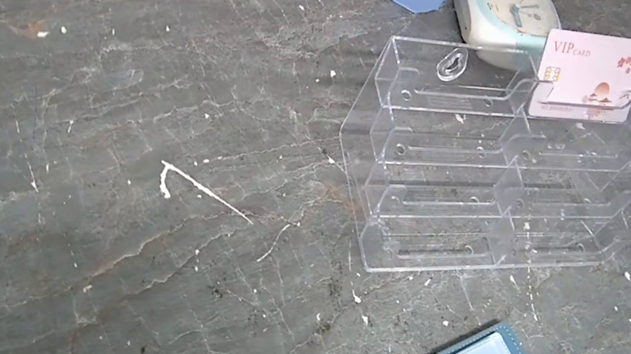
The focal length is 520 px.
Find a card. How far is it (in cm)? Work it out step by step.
Position in the image: (590, 67)
Edge pixels: (582, 118), (594, 34)
Span in the image = sqrt((594 - 582)^2 + (118 - 34)^2) = 85 px
True span: about 5.5 cm
Distance from the camera = focal length * true span / span in the image = 520 * 5.5 / 85 = 33.6 cm
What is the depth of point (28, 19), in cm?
36.7
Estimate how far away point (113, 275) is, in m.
0.29
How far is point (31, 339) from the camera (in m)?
0.27
